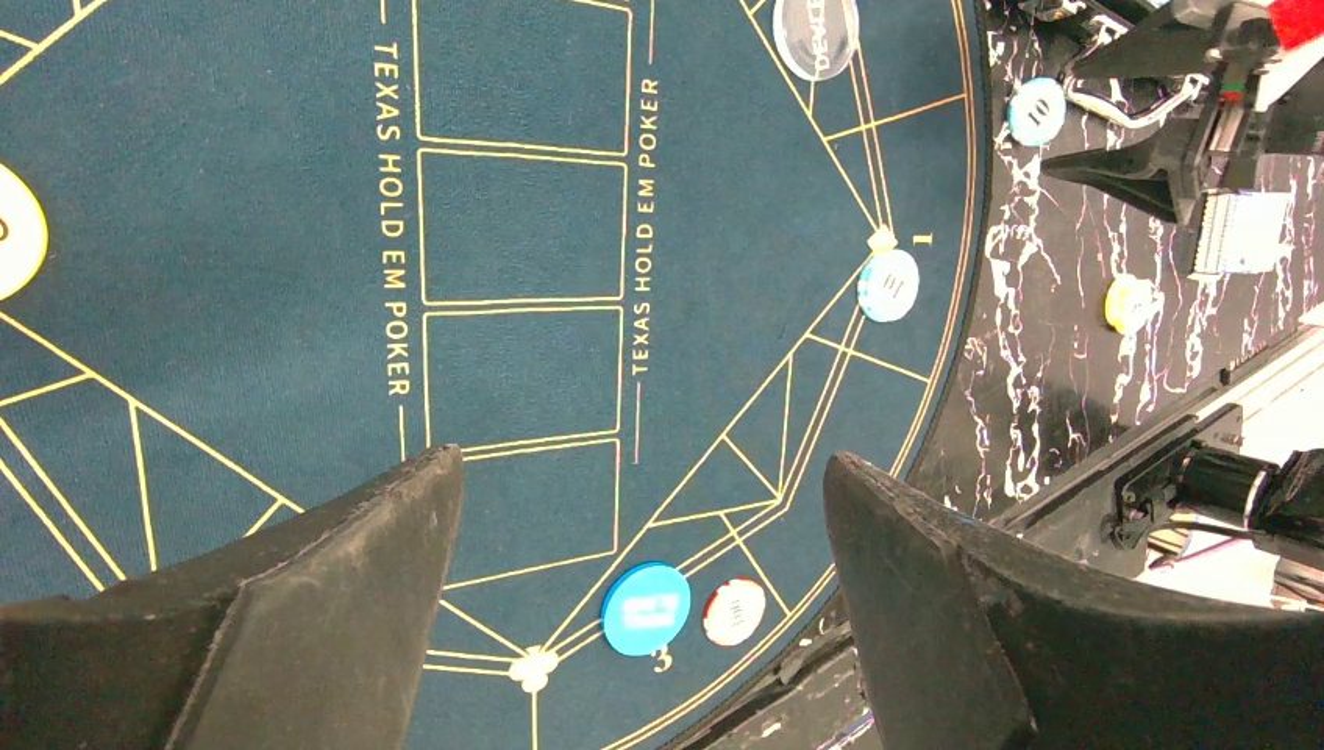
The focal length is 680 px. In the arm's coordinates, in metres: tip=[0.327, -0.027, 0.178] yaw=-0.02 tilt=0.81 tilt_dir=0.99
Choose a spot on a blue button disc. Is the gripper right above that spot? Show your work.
Blue button disc: pixel (645, 608)
Spot straight below the gripper: (464, 354)
Error right in the image ≈ 0.085 m
Error up in the image ≈ -0.138 m
Image right, in the arm's axes = (cos(yaw), sin(yaw)) = (cos(-0.02), sin(-0.02)) = (1.000, -0.020)
Image up, in the arm's axes = (-sin(yaw), cos(yaw)) = (0.020, 1.000)
Move = error right × image right + error up × image up = 0.085 × (1.000, -0.020) + (-0.138) × (0.020, 1.000) = (0.082, -0.140) m
Target = tip + move = (0.327, -0.027) + (0.082, -0.140) = (0.409, -0.167) m
Length of the move = √(0.082² + (-0.140)²) = 0.162 m
Lined up (within 0.02 m)? 0.162 ≥ 0.02, so no
